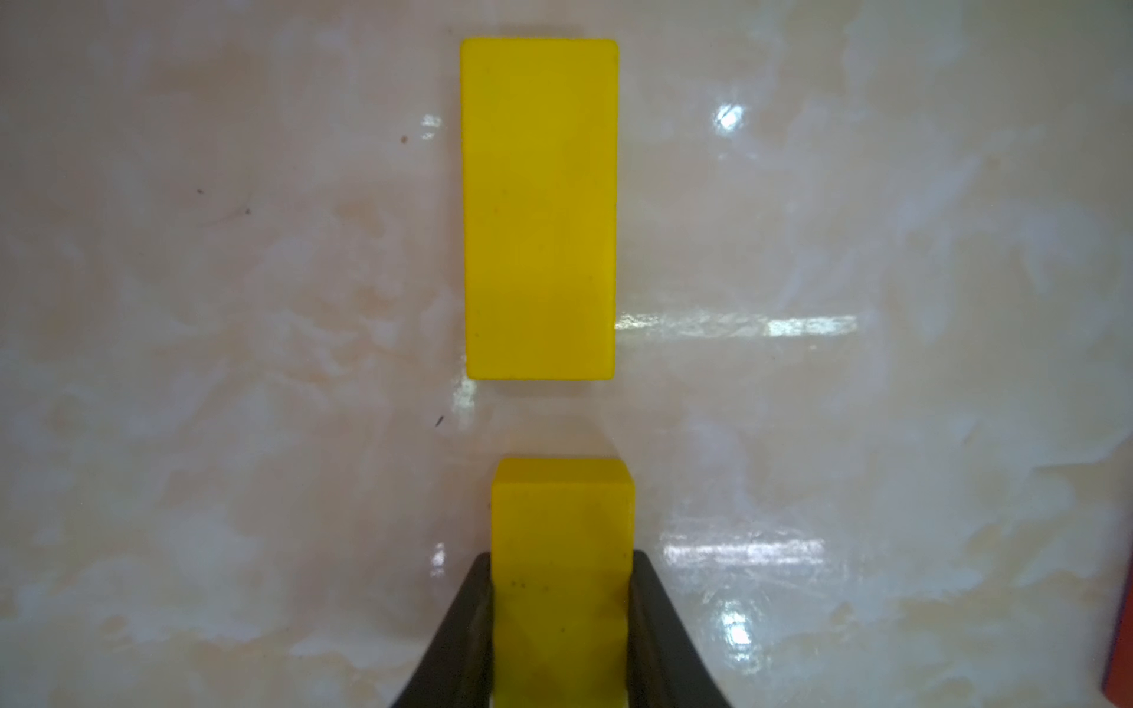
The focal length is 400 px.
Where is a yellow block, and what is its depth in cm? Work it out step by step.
Pixel: (537, 87)
Edge pixels: (464, 208), (615, 209)
Size in the image = √((615 − 464)² + (209 − 208)²) = 151 px
Physical size ≈ 2.9 cm
Distance from the camera = focal length × physical size / size in the image = 400 × 2.9 / 151 = 7.7 cm
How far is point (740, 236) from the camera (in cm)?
9.1
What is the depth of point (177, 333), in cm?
9.3
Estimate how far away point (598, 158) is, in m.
0.074
